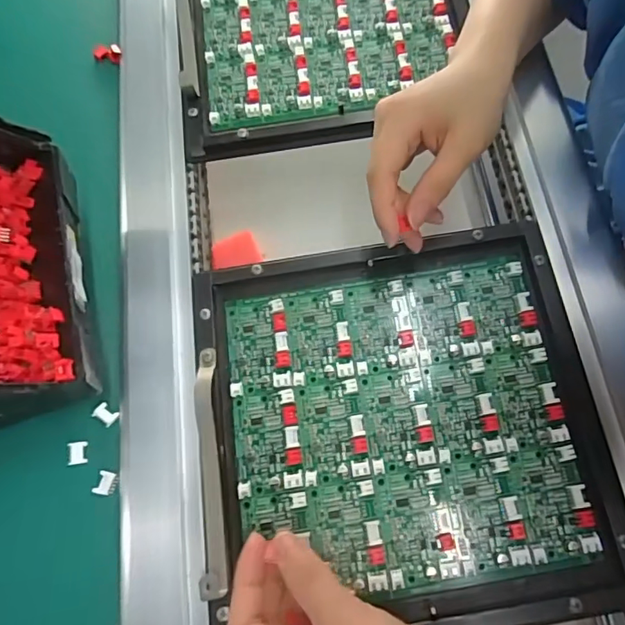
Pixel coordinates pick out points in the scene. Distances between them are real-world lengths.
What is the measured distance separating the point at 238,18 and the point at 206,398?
0.317 meters

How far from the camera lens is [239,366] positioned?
33.5 cm

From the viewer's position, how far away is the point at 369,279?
341mm

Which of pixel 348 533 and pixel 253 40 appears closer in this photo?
pixel 348 533

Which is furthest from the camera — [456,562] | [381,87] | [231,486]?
[381,87]

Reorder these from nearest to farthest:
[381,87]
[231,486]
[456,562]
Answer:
[456,562] → [231,486] → [381,87]

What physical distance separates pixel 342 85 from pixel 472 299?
20.1 cm

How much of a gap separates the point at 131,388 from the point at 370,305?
17.14 inches

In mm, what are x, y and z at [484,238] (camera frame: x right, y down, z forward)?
(116, -49, 327)

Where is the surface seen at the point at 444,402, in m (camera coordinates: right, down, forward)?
(0.083, 0.056, 0.309)

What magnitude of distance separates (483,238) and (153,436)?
500mm

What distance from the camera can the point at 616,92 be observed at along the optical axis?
0.272 metres

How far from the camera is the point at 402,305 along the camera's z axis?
33.2cm

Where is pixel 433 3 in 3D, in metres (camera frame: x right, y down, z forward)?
(0.101, -0.257, 0.405)

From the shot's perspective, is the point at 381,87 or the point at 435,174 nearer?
the point at 435,174

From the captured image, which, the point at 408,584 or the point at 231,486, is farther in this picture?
the point at 231,486

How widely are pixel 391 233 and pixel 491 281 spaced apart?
9.1cm

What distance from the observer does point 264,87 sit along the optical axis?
0.401 meters

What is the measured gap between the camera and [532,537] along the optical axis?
0.910 feet

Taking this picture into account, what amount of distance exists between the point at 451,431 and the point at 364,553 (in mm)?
86

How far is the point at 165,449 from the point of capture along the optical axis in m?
0.665

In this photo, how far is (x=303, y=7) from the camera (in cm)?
42.1

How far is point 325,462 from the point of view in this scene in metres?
0.308
